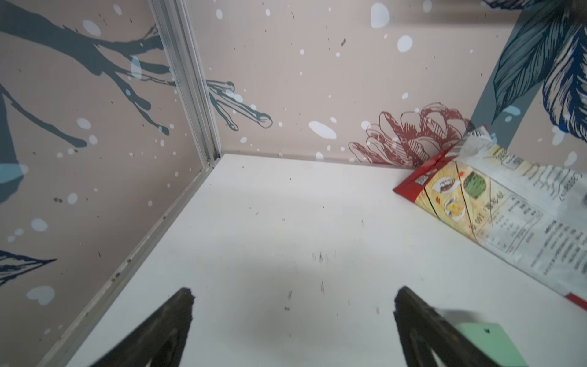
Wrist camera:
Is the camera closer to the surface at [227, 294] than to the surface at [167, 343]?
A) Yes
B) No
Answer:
B
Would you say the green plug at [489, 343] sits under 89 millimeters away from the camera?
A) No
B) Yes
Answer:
A
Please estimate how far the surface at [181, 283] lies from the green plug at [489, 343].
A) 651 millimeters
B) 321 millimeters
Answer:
B
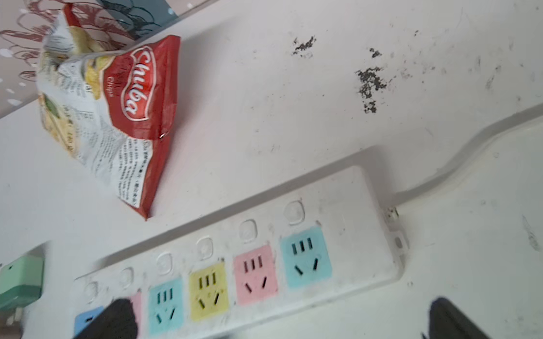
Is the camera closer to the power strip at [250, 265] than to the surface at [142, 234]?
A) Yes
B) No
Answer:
A
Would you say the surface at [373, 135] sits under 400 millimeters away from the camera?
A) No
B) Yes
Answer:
B
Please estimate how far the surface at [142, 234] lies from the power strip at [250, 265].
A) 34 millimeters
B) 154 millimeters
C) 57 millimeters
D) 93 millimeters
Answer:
B
